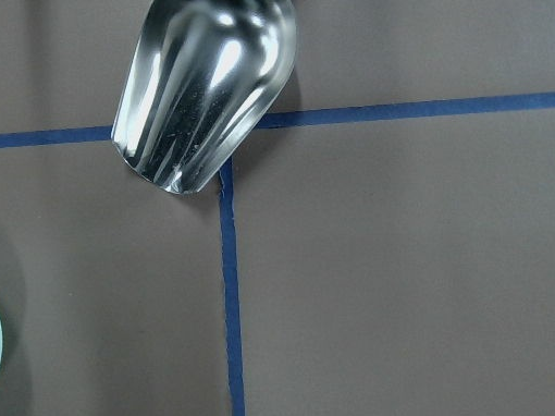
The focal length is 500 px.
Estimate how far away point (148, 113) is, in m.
0.328
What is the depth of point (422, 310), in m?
0.324
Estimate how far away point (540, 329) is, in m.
0.316
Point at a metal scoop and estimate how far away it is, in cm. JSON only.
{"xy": [205, 70], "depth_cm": 31.9}
